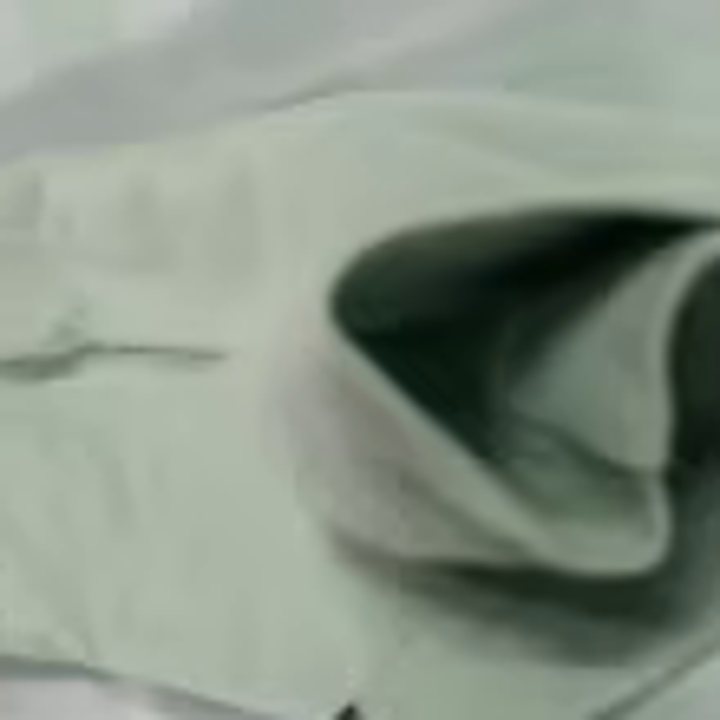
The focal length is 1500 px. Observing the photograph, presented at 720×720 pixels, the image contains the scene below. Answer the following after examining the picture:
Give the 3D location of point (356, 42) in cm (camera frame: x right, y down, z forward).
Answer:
(-0.1, -7.7, 36.8)

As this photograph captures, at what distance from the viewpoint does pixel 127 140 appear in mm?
422

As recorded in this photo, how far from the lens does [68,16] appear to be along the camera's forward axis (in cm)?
43.1

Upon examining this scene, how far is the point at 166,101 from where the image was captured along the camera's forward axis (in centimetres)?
41.1

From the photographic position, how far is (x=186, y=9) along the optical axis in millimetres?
402

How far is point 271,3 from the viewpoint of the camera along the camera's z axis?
1.258 ft

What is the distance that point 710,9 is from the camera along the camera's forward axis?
0.311 m

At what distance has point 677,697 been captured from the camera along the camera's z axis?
33.5 cm

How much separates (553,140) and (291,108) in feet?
0.261

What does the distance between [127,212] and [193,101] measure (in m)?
0.036

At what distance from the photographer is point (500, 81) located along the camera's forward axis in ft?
1.130

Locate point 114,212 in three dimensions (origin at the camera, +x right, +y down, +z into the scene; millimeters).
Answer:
(-68, -41, 419)

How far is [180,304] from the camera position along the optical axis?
0.409m

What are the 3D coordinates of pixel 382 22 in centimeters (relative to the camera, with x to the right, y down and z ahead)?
(0.6, -8.0, 36.3)

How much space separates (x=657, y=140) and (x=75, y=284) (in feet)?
0.607
